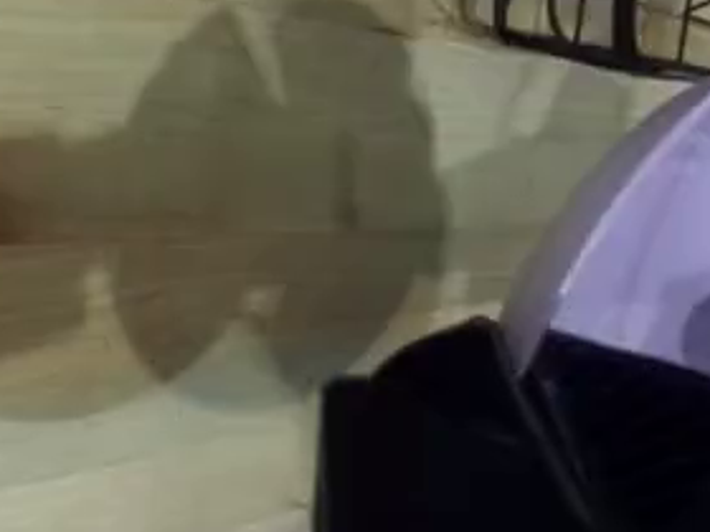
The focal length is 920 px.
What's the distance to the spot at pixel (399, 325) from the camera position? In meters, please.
0.469 m.
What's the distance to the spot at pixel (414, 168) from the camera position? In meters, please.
0.451 m.
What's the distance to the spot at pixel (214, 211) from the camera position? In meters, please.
0.372 m.
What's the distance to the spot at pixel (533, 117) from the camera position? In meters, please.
0.510 m.
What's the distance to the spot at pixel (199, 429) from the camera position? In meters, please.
0.392 m.
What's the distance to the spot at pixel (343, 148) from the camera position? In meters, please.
0.416 m.
